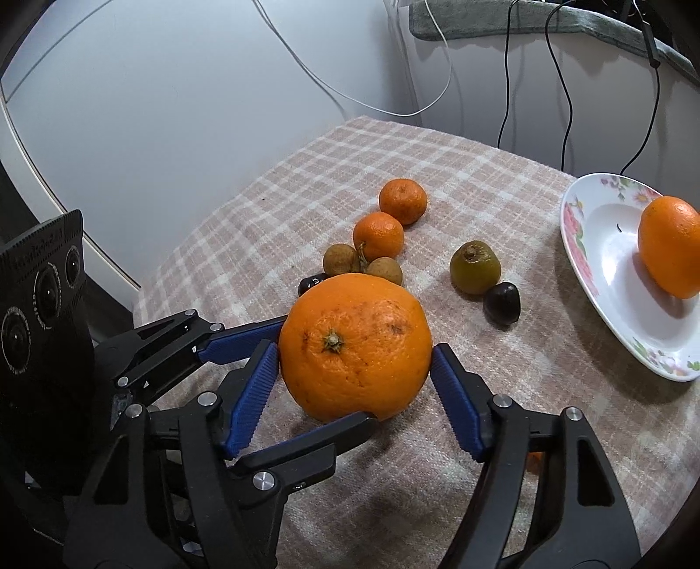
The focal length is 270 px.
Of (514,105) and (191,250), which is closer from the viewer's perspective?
(191,250)

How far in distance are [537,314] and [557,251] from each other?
0.194 ft

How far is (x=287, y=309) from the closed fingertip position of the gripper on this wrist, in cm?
8.2

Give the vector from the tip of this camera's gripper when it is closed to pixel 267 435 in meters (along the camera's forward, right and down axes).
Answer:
(0.008, -0.053, 0.060)

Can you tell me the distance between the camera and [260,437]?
0.450 ft

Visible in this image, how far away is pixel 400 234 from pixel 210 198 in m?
0.294

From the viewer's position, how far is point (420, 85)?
434 millimetres

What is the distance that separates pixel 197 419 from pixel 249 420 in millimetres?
19

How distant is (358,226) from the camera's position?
0.189 meters

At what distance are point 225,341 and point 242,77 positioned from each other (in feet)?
1.147

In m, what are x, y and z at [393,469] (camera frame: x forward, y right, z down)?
(0.110, 0.021, 0.098)

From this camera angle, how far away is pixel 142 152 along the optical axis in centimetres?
23.8

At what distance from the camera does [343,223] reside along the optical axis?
237mm

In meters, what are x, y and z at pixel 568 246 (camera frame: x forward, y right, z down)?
(0.119, 0.127, -0.017)

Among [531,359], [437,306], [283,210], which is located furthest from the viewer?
[283,210]

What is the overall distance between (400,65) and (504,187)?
399mm

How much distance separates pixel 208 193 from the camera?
0.332 m

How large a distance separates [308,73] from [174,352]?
0.415m

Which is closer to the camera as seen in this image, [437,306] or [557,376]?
[557,376]

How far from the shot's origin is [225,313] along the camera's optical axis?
21.0cm

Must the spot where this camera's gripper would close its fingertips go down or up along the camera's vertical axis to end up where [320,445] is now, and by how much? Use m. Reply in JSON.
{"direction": "down", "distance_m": 0.021}

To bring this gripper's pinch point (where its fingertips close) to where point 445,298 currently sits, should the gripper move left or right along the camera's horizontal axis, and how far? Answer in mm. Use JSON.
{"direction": "right", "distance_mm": 59}

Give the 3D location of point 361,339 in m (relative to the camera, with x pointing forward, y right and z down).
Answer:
(0.098, 0.003, 0.024)

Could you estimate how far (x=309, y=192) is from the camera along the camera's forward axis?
0.290 metres

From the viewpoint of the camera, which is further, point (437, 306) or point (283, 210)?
point (283, 210)

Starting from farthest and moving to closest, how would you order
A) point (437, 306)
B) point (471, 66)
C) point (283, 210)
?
point (471, 66) → point (283, 210) → point (437, 306)

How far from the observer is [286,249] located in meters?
0.236
